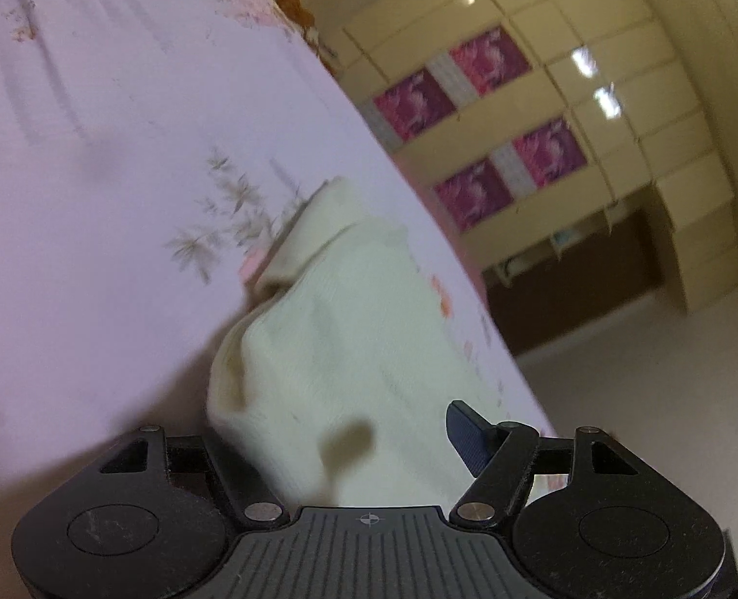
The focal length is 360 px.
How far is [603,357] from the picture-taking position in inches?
112.28

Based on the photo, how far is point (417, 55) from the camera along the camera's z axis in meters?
2.061

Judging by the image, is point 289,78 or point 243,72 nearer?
point 243,72

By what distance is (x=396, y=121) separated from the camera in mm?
2319

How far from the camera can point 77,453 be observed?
66mm

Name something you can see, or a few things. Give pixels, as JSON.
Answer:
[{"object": "bunched cloth", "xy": [341, 334]}]

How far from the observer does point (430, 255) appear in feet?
1.338

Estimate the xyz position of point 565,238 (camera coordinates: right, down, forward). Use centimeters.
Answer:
(169.5, -55.1, 280.9)

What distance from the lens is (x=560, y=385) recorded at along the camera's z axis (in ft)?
9.731

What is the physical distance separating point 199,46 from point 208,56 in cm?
1.3

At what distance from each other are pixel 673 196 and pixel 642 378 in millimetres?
1511

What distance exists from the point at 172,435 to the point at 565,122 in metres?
2.732

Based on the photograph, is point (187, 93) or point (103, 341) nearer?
point (103, 341)

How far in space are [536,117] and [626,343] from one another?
2.186 metres

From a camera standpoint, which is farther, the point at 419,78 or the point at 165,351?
the point at 419,78

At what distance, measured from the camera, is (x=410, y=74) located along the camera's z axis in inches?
84.35

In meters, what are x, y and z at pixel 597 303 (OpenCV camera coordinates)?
(2.226, 0.004, 3.052)

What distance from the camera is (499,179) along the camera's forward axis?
2.360 m
